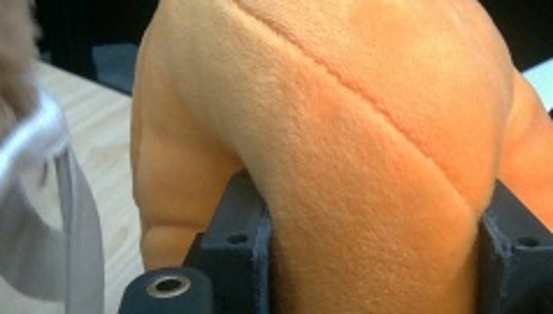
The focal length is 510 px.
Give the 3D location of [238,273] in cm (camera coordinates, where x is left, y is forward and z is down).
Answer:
(0.6, 7.7, 1.8)

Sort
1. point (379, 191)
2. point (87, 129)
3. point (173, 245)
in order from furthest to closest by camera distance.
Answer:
point (87, 129)
point (173, 245)
point (379, 191)

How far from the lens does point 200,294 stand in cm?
7.1

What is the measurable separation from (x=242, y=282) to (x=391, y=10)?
5.1cm

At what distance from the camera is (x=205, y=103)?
3.65 inches

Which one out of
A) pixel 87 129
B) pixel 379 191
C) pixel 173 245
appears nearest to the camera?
pixel 379 191

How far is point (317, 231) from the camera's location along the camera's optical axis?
8.3 cm

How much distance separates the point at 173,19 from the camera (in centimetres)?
9.4

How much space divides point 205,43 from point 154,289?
0.042 meters

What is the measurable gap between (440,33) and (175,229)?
70 mm

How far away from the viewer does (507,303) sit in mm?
76

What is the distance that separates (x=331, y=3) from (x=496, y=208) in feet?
0.151

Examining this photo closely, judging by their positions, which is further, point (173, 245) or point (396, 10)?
point (173, 245)

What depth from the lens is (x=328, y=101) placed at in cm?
8.0

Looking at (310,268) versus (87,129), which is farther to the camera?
(87,129)

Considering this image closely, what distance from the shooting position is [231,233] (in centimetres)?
8.0

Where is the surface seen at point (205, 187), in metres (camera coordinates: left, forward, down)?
(0.015, 0.107, 0.006)

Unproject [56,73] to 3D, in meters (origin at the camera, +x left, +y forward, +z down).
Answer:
(0.208, 0.502, -0.079)

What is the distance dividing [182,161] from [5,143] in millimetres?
35

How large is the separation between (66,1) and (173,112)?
1374 mm

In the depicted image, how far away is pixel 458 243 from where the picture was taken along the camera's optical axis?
82mm

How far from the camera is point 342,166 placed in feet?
0.265

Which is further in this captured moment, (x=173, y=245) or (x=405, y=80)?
(x=173, y=245)
